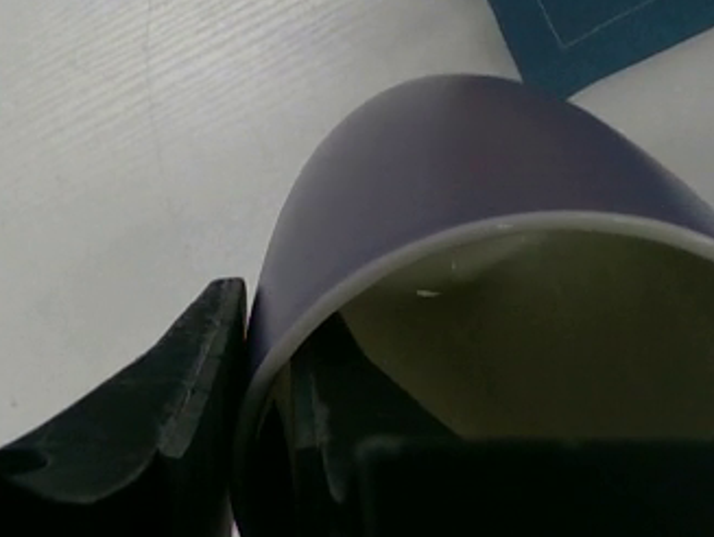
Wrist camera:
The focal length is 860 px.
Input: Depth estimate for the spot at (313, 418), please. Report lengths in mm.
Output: 88
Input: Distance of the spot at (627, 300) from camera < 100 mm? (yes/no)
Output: no
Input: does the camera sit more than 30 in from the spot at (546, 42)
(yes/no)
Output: no
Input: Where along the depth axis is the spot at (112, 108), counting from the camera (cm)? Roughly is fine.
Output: 35
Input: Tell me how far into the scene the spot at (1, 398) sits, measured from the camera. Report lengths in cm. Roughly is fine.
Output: 39
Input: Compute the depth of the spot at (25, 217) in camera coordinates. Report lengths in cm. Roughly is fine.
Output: 36
